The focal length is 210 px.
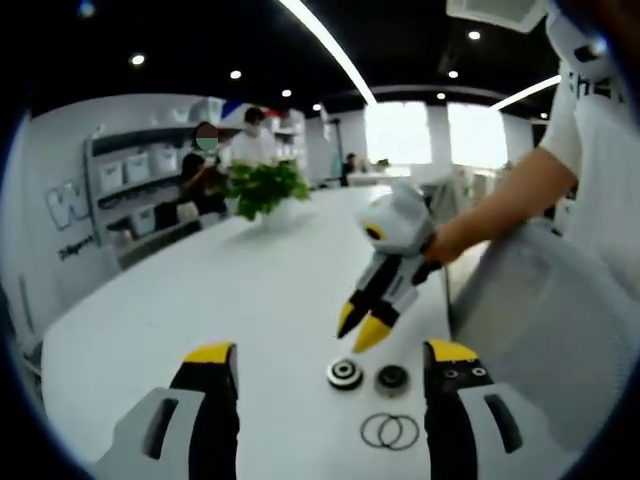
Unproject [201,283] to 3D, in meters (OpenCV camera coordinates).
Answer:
(-0.344, 0.107, 0.509)

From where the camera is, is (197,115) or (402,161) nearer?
(197,115)

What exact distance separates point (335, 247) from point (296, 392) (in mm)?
459

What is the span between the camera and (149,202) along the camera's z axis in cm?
180.7

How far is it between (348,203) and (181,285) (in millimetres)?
965

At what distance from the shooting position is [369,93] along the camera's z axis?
11.754ft

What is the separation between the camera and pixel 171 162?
1633 mm

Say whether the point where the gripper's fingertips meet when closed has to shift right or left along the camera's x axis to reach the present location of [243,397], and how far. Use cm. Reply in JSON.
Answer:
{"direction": "left", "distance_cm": 10.9}

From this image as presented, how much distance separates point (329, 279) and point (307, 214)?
2.142 feet

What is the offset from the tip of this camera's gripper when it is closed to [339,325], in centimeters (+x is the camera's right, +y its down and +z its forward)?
(1.4, 4.3, 13.9)

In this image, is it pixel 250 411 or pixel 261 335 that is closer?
pixel 250 411

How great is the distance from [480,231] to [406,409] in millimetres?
251

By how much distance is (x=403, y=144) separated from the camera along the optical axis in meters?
4.11

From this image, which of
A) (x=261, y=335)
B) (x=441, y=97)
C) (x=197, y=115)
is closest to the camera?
(x=261, y=335)

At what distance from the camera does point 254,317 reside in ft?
1.20

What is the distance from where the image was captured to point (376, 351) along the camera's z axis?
10.47 inches

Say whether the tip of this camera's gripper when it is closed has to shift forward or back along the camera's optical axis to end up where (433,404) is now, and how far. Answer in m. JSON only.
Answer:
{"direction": "back", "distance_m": 0.056}

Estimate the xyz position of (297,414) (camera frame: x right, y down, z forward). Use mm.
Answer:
(-33, 196, 186)

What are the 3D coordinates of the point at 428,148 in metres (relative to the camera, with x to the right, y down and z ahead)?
(2.262, -2.121, 3.938)

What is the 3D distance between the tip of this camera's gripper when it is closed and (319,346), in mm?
198

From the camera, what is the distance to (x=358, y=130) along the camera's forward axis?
4.39 meters

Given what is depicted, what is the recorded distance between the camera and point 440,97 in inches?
132.77

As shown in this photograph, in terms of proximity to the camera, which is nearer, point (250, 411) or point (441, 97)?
point (250, 411)

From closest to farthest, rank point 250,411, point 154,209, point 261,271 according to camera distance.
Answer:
point 250,411 < point 261,271 < point 154,209

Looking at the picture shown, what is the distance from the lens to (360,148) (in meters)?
4.51

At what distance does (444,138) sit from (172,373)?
518.3 centimetres

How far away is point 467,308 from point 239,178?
0.86 metres
